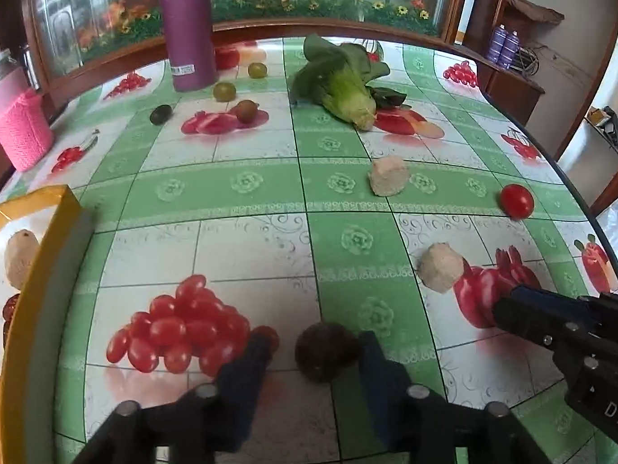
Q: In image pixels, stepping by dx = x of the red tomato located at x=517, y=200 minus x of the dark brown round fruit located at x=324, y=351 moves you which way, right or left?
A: Right
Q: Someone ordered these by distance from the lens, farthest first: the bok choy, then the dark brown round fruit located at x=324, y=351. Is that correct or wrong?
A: Correct
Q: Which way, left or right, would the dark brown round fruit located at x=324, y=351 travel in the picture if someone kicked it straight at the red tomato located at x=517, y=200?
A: Right
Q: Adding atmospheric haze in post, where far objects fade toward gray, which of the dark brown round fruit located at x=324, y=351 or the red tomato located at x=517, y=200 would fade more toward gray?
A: The red tomato
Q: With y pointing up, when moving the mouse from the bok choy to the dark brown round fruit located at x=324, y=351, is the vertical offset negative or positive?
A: Negative
